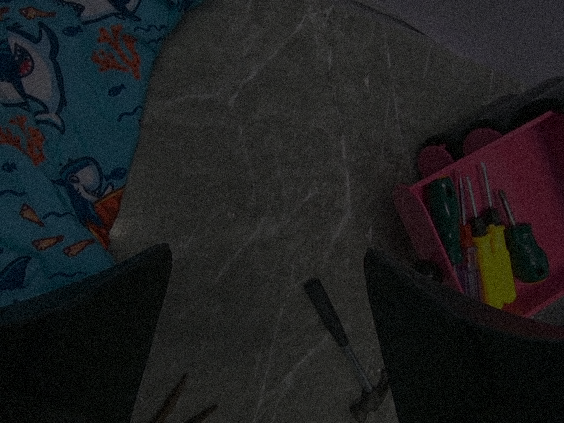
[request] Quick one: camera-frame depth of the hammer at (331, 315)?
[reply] ~14.7 in
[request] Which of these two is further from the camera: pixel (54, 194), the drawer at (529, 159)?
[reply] The drawer at (529, 159)
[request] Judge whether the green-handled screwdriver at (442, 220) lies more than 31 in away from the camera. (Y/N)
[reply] N
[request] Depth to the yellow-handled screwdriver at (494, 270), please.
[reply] ~13.4 in
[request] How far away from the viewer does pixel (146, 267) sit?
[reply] ~4.9 in
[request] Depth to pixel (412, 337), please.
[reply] ~3.8 in
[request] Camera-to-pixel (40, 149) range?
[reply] ~10.5 in
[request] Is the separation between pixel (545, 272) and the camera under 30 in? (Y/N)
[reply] Y
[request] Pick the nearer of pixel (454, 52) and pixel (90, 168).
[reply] Pixel (90, 168)
